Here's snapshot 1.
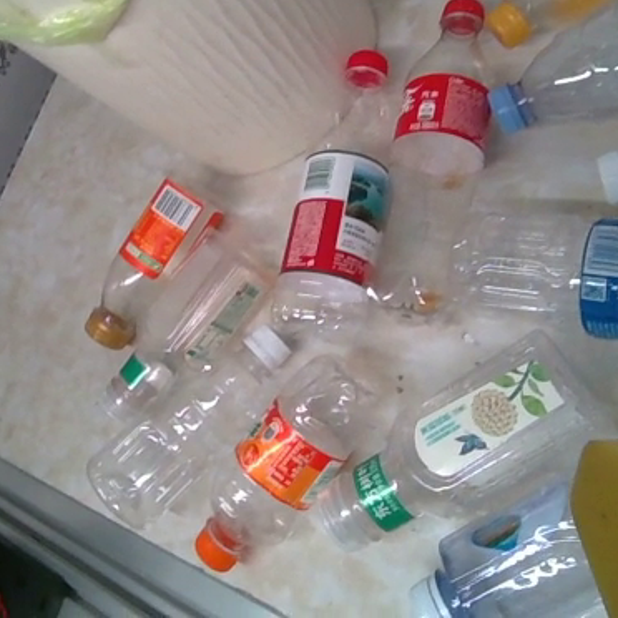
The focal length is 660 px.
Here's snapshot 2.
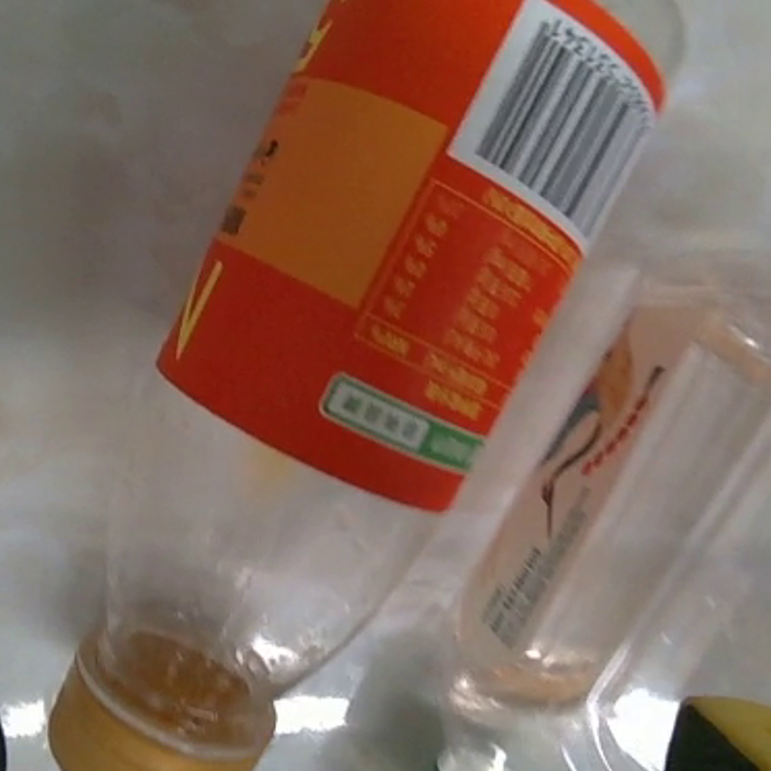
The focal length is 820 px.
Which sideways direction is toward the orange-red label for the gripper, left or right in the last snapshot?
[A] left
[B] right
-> B
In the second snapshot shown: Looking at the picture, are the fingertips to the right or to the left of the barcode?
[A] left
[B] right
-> A
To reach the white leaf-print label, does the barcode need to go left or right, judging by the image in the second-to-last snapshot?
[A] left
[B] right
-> A
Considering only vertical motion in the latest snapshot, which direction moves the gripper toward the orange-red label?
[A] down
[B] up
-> B
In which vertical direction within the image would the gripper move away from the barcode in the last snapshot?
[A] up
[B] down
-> B
